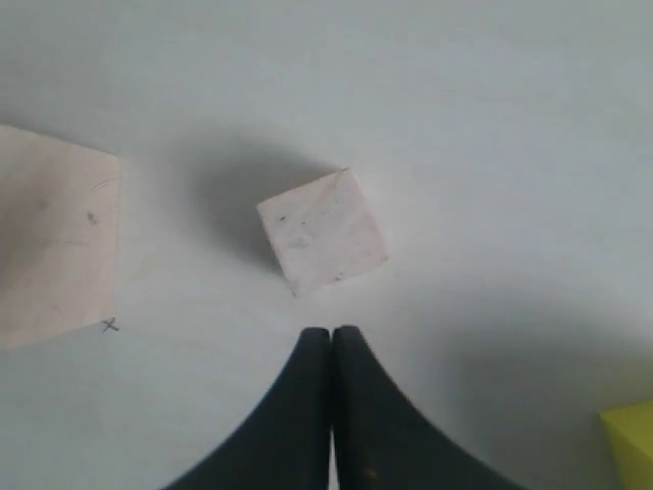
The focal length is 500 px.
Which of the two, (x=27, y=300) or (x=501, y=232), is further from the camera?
(x=501, y=232)

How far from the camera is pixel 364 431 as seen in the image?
7.5cm

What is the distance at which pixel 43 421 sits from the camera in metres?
0.246

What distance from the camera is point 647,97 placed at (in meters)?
0.213

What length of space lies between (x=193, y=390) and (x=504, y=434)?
0.138 m

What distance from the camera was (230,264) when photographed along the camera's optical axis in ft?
0.766

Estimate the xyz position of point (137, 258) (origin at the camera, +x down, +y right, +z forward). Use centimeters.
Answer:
(1.6, -8.9, 24.0)

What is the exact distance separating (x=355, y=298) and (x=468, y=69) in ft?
0.369

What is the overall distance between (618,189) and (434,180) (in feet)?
0.247

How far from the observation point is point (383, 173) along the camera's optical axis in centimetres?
22.5

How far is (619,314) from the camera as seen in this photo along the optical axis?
8.23 inches

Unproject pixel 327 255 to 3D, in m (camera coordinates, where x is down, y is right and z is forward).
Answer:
(0.011, 0.001, 0.187)

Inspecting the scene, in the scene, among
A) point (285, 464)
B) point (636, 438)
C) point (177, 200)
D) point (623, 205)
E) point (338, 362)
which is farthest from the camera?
point (177, 200)

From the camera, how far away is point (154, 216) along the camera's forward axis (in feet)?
0.786

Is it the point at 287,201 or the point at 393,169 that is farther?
the point at 393,169

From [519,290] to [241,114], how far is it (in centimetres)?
14.7

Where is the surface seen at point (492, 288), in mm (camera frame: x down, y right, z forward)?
(27, 72, 216)

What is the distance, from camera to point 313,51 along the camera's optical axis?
23.2 centimetres

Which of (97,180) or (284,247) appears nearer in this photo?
(284,247)

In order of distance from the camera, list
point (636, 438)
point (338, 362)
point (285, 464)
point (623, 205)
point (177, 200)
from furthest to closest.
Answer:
1. point (177, 200)
2. point (623, 205)
3. point (636, 438)
4. point (338, 362)
5. point (285, 464)

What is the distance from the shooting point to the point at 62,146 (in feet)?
0.668

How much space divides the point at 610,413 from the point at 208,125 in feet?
0.688

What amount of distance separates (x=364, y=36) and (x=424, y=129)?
51 millimetres
